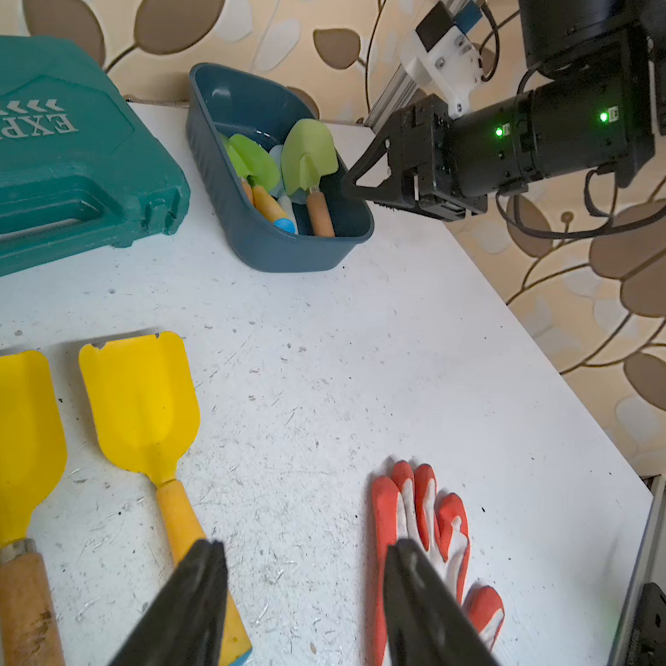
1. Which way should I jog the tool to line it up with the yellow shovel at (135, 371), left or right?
left
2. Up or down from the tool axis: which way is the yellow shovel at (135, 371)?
down
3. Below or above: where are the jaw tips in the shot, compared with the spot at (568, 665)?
above
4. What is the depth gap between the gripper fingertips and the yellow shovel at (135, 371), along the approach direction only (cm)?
18.0 cm
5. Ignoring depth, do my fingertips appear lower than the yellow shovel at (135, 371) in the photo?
yes
